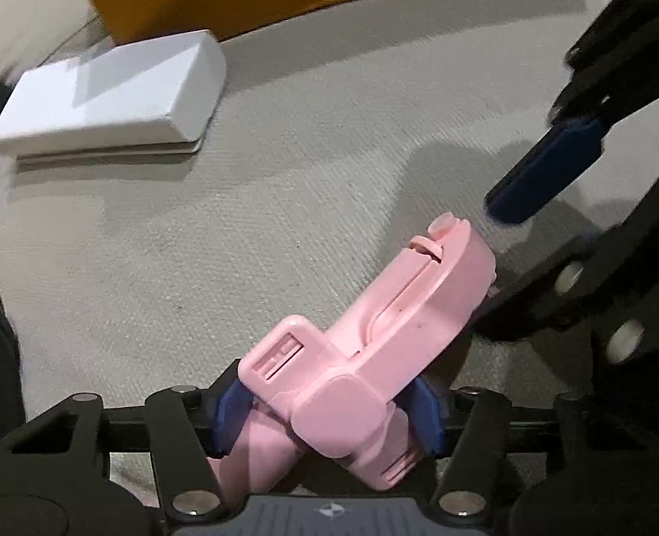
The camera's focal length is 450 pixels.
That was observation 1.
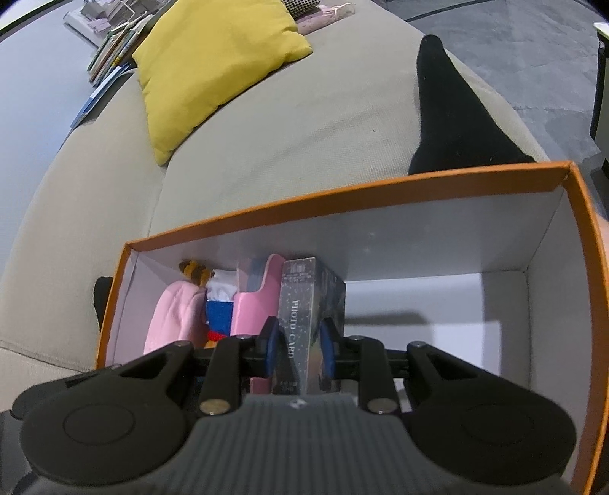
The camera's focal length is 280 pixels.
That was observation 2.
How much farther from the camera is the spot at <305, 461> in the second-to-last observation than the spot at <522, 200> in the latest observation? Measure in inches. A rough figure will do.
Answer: 3 inches
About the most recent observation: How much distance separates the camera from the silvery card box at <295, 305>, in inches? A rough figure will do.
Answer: Around 6 inches
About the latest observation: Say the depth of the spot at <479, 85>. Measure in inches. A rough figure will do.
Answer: Around 10 inches
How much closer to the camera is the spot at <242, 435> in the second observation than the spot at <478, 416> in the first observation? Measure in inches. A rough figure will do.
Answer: 2 inches
